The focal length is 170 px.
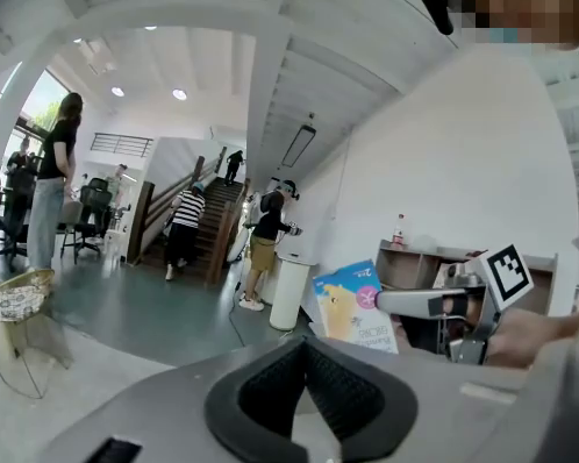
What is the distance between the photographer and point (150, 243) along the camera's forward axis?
290.9 centimetres

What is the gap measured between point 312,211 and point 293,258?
4.502 feet

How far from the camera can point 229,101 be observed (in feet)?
17.020

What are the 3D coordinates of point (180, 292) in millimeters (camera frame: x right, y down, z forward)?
(-1392, 748, 1964)

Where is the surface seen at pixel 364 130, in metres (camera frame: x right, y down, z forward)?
(0.888, -1.240, 1.905)

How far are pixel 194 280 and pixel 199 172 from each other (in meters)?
3.489

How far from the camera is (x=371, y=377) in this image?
55mm

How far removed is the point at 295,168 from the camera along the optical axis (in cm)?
383.8

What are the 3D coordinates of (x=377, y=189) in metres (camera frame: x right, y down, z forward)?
(0.777, -0.392, 1.459)

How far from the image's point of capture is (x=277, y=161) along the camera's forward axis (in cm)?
377.7

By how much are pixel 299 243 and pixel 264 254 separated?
46.38 inches

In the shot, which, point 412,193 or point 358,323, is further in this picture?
point 412,193

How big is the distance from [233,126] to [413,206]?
7.501 m

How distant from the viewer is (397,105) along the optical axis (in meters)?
1.394

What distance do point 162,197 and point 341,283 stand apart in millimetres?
3997

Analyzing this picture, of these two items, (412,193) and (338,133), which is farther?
(338,133)

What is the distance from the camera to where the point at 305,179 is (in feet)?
12.785

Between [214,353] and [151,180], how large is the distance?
9.852 feet

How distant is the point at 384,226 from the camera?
1.266m

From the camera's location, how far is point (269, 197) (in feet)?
6.828

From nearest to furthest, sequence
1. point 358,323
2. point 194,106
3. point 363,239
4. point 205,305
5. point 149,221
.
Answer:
point 358,323, point 363,239, point 205,305, point 149,221, point 194,106

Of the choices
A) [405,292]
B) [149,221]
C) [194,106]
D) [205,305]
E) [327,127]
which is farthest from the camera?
[194,106]

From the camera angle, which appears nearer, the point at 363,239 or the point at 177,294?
the point at 363,239
